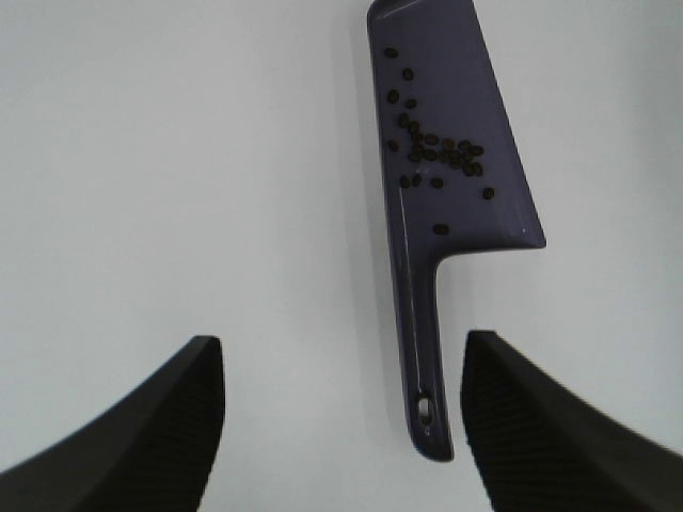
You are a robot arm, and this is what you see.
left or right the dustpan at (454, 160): Right.
